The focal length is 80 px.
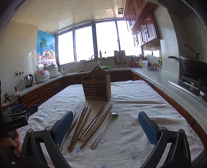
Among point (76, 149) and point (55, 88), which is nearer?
point (76, 149)

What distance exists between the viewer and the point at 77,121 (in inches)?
10.61

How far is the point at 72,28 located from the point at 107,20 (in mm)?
1121

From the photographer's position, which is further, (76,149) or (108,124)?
(108,124)

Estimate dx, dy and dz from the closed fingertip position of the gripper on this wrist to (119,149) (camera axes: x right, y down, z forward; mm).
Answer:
(34, 114, 26)

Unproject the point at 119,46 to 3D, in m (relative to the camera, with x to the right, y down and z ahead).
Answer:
(0.406, -1.156, 1.940)

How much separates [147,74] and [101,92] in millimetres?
629

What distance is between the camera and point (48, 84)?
114.2 cm

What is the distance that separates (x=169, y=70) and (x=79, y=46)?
90.33 inches

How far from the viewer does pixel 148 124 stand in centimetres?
7.5

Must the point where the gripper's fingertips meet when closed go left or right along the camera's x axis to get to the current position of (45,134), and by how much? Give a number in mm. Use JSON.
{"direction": "left", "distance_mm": 58}

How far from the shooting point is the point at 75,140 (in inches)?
7.26

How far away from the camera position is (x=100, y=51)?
186.8 cm

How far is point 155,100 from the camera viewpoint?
34.7 centimetres

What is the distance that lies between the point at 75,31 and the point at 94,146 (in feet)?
9.118

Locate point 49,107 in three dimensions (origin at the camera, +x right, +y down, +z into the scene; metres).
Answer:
(-0.327, 0.114, 0.373)

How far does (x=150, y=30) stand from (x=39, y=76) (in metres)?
1.935

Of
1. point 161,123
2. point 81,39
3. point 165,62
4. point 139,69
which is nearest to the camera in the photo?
point 161,123

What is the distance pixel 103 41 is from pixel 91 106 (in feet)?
6.913

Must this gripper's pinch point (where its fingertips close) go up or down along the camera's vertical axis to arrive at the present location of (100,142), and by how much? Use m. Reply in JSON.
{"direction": "down", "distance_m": 0.111}

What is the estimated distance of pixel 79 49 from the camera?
2102 mm

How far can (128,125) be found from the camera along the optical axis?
232 millimetres

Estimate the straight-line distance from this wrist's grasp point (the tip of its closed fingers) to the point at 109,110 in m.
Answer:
0.211

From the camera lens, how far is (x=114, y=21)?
5.596 ft

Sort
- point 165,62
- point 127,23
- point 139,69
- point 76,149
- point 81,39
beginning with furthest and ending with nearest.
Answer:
point 81,39 > point 127,23 > point 139,69 > point 165,62 > point 76,149

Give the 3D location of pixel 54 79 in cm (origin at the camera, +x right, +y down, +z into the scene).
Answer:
(-96.7, -16.5, 129.3)

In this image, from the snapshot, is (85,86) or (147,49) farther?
(147,49)
